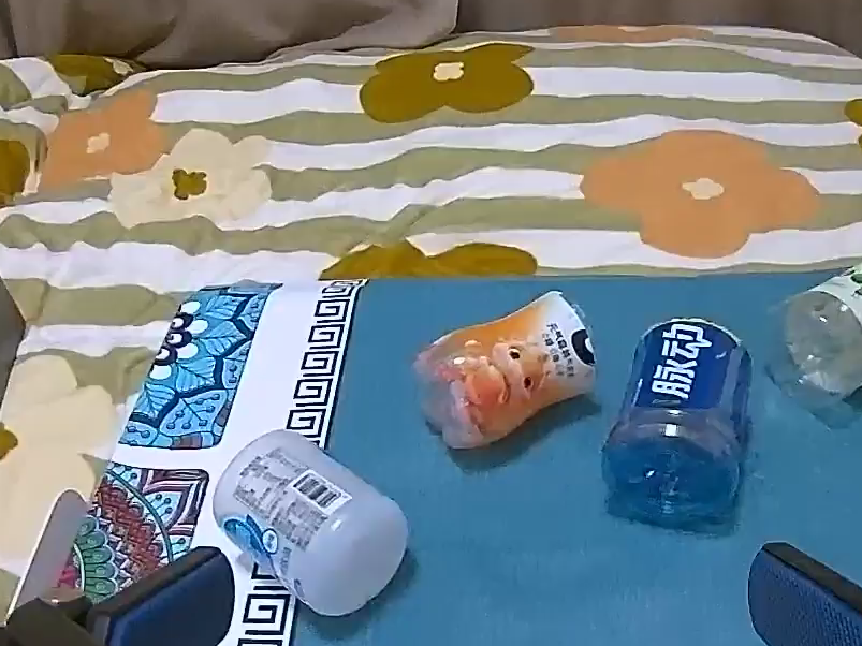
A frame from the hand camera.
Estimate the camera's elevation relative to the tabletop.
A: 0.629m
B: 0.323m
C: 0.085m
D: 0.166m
B: 0.323m
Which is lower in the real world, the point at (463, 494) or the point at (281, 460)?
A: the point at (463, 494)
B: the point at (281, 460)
A: the point at (463, 494)
